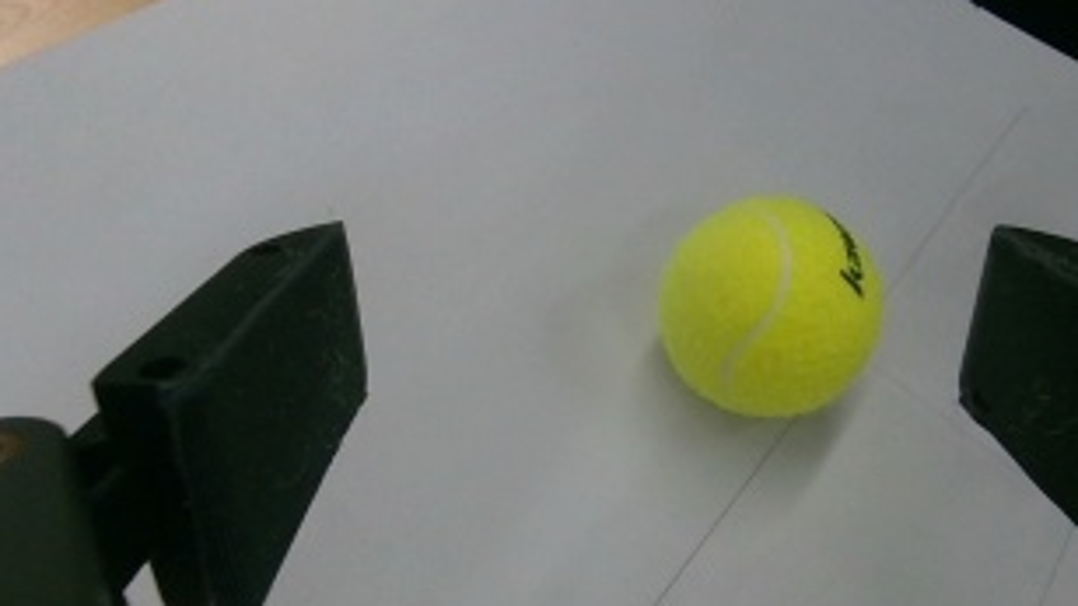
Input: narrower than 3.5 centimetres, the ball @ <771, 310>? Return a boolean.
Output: false
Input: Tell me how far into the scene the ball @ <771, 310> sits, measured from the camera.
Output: Close to 0.203 metres.
